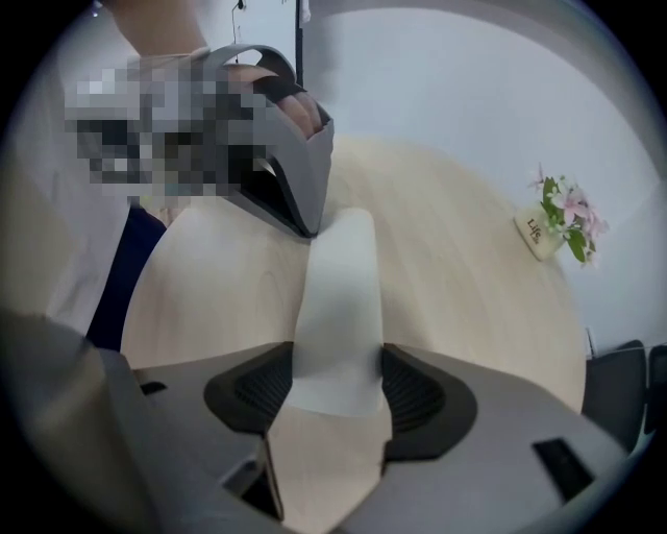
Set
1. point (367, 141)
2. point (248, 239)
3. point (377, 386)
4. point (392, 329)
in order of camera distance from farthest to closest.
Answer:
point (367, 141) → point (248, 239) → point (392, 329) → point (377, 386)

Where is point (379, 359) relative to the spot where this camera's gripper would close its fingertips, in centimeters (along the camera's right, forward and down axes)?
(3.7, -1.1, 1.1)

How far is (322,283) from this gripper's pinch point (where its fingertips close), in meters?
0.047

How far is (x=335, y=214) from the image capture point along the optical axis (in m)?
0.177

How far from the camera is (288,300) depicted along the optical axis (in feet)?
0.433

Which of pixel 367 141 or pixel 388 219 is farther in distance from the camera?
pixel 367 141

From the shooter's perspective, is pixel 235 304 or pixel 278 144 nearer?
pixel 278 144

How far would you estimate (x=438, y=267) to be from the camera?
0.519 ft

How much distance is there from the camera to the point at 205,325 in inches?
4.53

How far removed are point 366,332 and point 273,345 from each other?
2.44 inches

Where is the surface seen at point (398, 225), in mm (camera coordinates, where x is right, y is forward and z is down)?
(77, 182, -49)

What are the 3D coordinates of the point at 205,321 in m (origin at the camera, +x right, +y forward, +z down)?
(-0.120, 0.117, 0.052)

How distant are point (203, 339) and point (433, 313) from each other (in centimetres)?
21.5

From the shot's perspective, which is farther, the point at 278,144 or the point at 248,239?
the point at 248,239

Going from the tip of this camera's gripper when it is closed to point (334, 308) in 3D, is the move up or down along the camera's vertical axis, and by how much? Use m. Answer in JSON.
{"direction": "up", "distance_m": 0.023}

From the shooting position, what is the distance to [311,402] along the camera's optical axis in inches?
3.37

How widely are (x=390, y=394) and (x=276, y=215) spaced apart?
0.146 m

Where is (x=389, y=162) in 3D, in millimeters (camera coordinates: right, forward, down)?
(103, 262, -200)

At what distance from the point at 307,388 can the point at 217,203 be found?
246mm

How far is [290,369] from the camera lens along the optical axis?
0.292 feet

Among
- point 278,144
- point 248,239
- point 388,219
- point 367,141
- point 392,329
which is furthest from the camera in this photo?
point 367,141

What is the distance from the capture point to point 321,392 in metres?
0.087

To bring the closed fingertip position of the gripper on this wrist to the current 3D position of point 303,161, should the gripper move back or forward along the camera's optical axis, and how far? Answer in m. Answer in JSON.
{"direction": "back", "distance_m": 0.024}

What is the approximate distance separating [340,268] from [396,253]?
2.56 inches

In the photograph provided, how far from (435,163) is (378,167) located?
176 mm

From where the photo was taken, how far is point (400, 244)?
6.62 inches

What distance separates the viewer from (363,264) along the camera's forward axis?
0.148m
